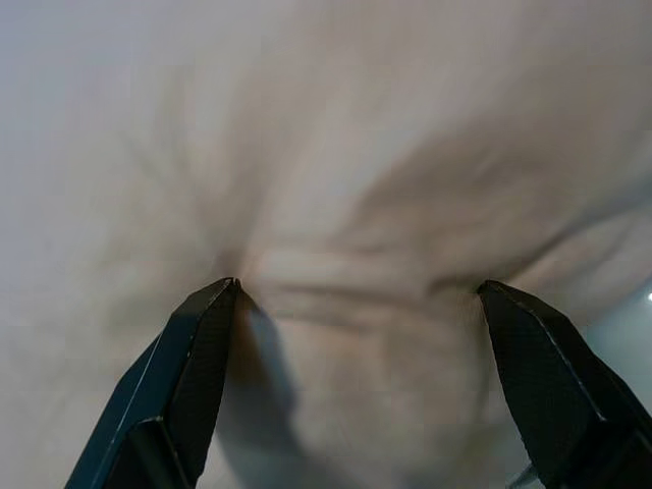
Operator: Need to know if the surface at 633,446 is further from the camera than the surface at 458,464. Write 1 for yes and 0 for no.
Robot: 0
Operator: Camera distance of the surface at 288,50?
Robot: Its depth is about 8.9 cm.
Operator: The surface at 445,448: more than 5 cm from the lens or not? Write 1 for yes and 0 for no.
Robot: 1
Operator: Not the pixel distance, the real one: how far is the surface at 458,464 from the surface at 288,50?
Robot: Roughly 10.9 cm.
